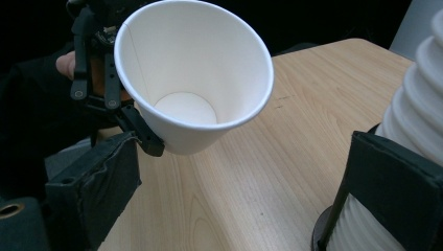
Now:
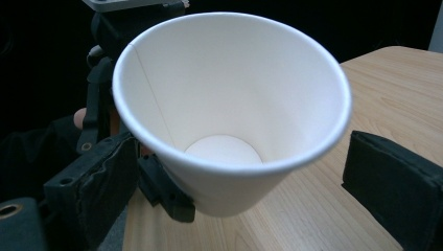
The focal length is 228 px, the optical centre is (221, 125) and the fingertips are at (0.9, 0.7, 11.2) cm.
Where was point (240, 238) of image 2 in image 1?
[196, 200]
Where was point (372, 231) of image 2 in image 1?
[302, 200]
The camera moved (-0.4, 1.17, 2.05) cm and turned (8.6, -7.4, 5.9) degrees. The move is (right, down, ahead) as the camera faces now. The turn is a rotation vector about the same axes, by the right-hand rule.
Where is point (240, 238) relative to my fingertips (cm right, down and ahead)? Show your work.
Same point in image 1: (196, 200)
Lens distortion: small
Corrected for the turn = (196, 200) rotated by (-8.6, 7.4, -5.9) degrees = (235, 241)
Shift in x = 235 - 240 = -5 px, too small to triangulate
Depth ≈ 22.9 cm
Right of the camera ≈ 2.0 cm
Down from the camera ≈ 11.5 cm
From the fingertips = (right, down, depth) - fingertips = (2.0, 11.5, 22.9) - (0.9, 0.7, 11.2) = (1.1, 10.8, 11.7) cm
Is that point where the fingertips would close? no
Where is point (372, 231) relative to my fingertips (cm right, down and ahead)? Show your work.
Same point in image 1: (302, 200)
Lens distortion: small
Corrected for the turn = (302, 200) rotated by (-8.6, 7.4, -5.9) degrees = (354, 235)
Shift in x = 354 - 372 = -18 px
Pixels from centre = 354 - 221 = 133 px
Depth = (focal length * move right - pixels from centre * move ahead) / shift = (228 * (-0.4) - 133 * 2.05) / (-18) = (-91.2 - 272.65) / (-18) = -363.85 / (-18) = 20.2 cm
Right of the camera ≈ 13.6 cm
Down from the camera ≈ 9.5 cm
From the fingertips = (right, down, depth) - fingertips = (13.6, 9.5, 20.2) - (0.9, 0.7, 11.2) = (12.7, 8.8, 9.0) cm
Is that point where the fingertips would close? no
